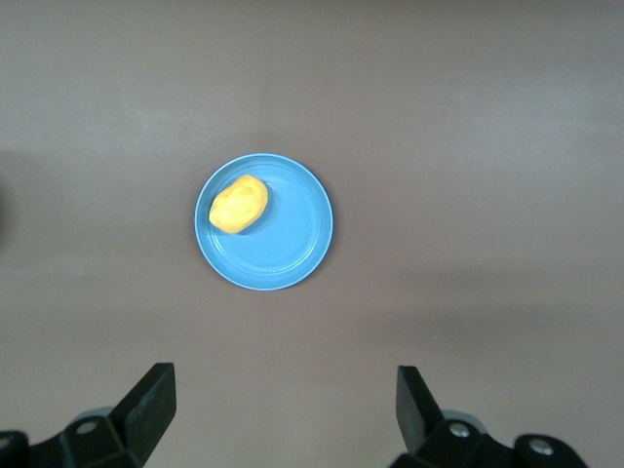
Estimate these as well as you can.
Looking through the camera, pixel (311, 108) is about 54.7 cm away.
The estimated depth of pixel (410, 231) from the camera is 57.1 cm.
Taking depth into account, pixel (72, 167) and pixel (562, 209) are 73.7 cm apart.
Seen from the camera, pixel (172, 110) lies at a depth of 54.7 cm.
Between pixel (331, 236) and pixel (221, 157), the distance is 20.0 cm.
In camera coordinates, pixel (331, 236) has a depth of 56.6 cm.
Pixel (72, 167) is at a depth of 55.6 cm.
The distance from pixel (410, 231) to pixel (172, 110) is 39.5 cm.
